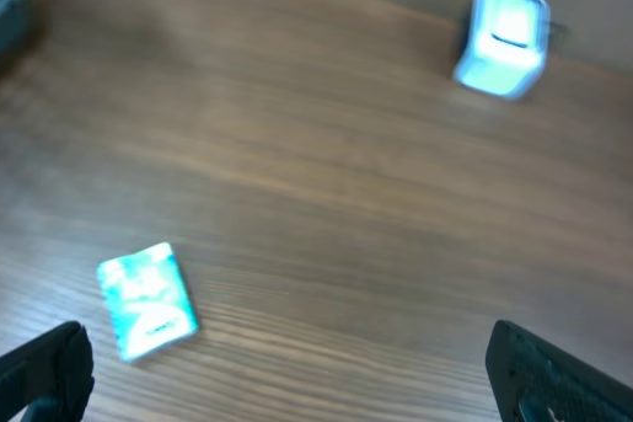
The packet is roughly 57 mm across.
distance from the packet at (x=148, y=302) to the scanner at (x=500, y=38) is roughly 504 mm
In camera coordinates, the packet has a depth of 296 mm.
